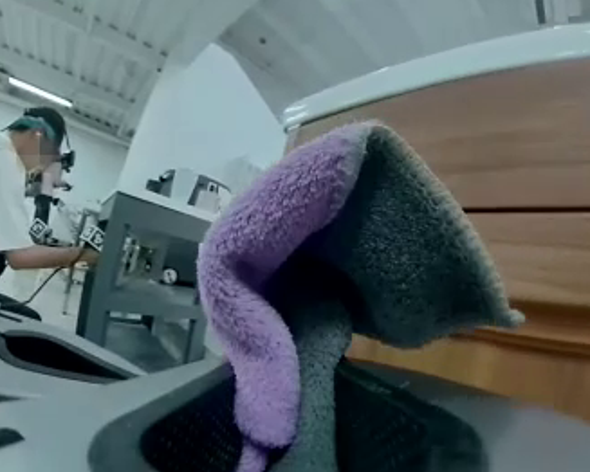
In this image, the depth of the surface at (284, 435) is roughly 0.07 metres.
The estimated depth of the surface at (91, 118) from the camera is 3.81 metres.
From the viewpoint, the surface at (94, 139) is farther than the surface at (107, 78) by approximately 0.65 metres.
Between the surface at (390, 51) and the surface at (210, 265), the lens is nearest to the surface at (210, 265).
